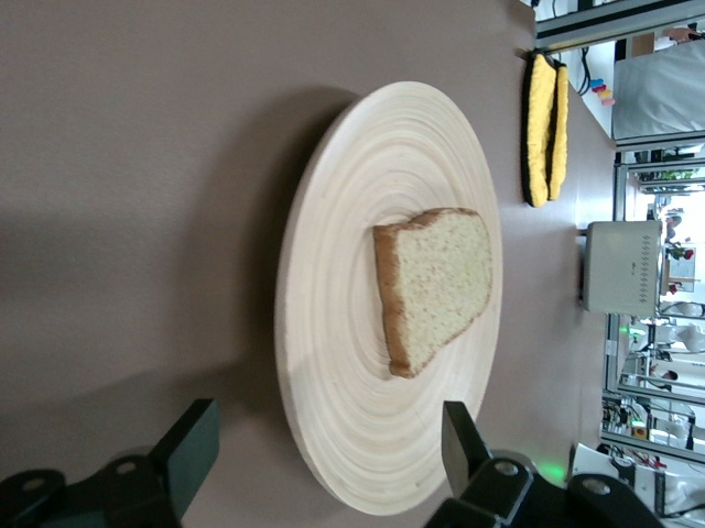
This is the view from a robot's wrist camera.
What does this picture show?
A slice of bread sits on a round, pale wooden plate on a brownish-grey surface, with dark gripper fingers at the edge and a cluttered room in the background.
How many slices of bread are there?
There is one slice of bread.
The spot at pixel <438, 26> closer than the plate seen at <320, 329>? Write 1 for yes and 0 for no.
0
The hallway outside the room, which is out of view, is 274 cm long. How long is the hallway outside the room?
The hallway is 274 cm long.
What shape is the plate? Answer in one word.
Round
